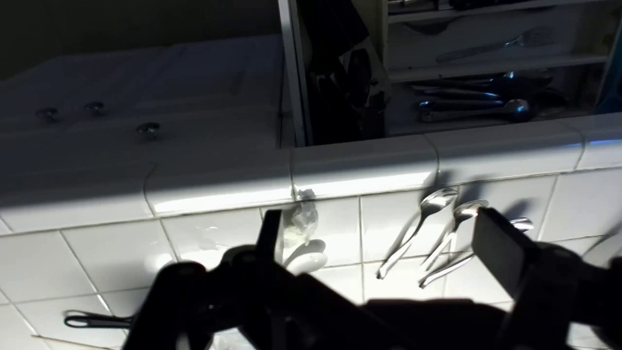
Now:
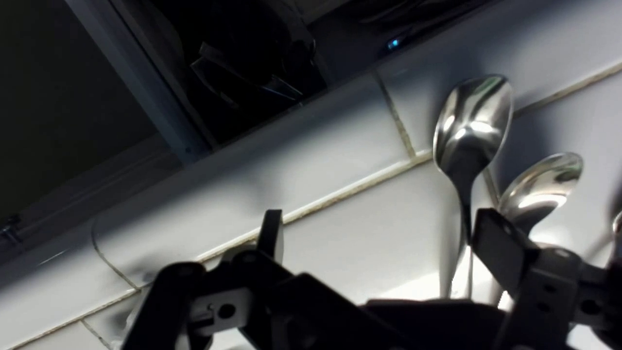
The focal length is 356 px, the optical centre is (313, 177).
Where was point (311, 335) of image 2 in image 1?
on the gripper
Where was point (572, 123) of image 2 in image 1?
[494, 190]
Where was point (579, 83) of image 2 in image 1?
[502, 178]
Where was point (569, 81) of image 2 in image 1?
[499, 176]
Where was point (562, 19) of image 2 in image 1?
[506, 156]
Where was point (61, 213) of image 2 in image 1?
[167, 124]
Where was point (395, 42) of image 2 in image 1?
[426, 102]
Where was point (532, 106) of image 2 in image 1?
[484, 180]
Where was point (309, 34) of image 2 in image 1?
[390, 89]
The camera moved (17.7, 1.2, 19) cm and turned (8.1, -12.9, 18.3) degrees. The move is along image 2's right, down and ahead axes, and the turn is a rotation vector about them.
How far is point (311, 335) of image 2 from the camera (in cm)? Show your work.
In image 1: it moves with the camera, so can't triangulate
Depth by eye ~ 8.2 cm
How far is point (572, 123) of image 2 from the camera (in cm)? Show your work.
In image 1: (494, 190)
Lens distortion: small
With the camera's turn undone = (494, 190) rotated by (-8.1, 12.9, -18.3) degrees = (612, 165)
Parallax in y = 165 - 123 = 42 px
Pixels from centre = 165 - 177 = -12 px
Depth = (focal length * move down - pixels from centre * move ahead) / parallax = (356 * 1.2 - (-12) * 19) / 42 = (427.2 - (-228)) / 42 = 655.2 / 42 = 15.6 cm
